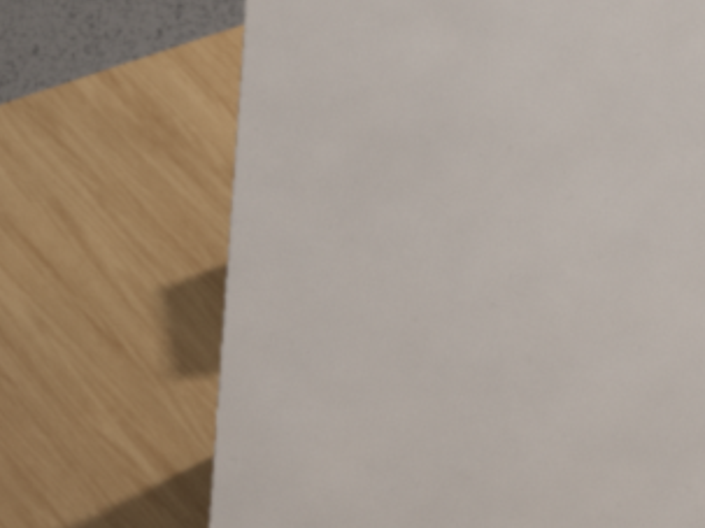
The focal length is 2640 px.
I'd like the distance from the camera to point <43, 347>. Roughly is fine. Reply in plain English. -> Along the camera's viewing axis, point <43, 347> is 163cm out.
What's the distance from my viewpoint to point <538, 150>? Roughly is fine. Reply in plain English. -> In camera coordinates, point <538, 150> has a depth of 93cm.
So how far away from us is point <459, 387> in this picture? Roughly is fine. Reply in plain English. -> The camera sees point <459, 387> at a depth of 101cm.
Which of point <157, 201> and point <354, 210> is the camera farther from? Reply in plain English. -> Of point <157, 201> and point <354, 210>, the more distant from the viewpoint is point <157, 201>.
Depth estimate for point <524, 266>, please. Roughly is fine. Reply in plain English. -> The distance from the camera to point <524, 266> is 97cm.
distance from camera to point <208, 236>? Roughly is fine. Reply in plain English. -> The distance from the camera to point <208, 236> is 173cm.
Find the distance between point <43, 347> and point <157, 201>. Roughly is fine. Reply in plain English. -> A string stretched from point <43, 347> to point <157, 201> would measure 17cm.
